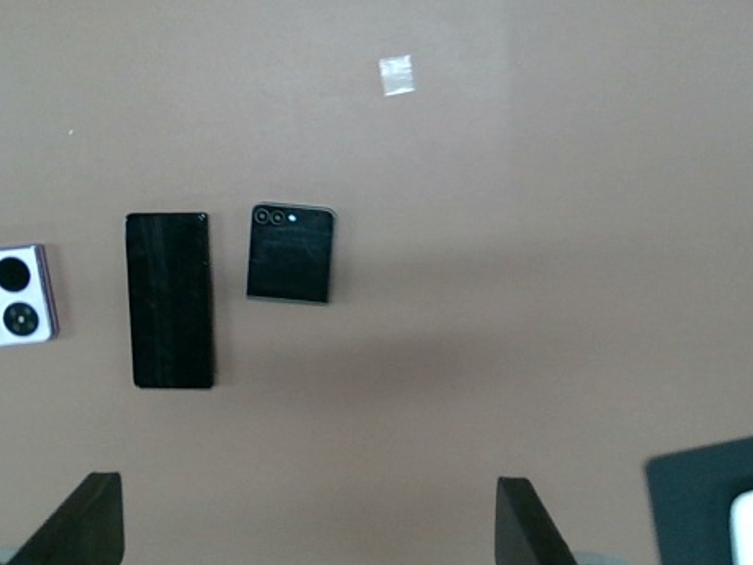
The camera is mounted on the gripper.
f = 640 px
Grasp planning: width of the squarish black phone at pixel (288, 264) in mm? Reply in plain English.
The squarish black phone at pixel (288, 264) has a width of 69 mm.
